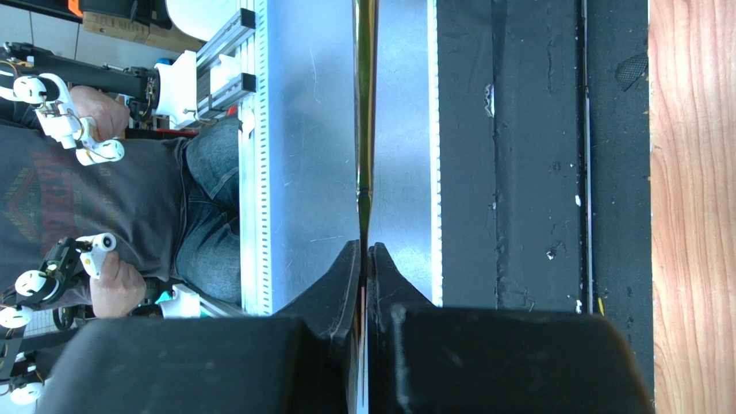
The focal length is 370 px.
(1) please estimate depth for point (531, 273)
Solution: 280mm
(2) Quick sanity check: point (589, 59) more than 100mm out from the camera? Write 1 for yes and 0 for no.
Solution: 1
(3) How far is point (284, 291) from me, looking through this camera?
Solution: 585mm
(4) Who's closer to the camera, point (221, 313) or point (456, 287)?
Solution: point (456, 287)
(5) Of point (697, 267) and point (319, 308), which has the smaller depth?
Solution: point (319, 308)
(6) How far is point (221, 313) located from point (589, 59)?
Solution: 736mm
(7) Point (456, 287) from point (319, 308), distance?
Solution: 269mm
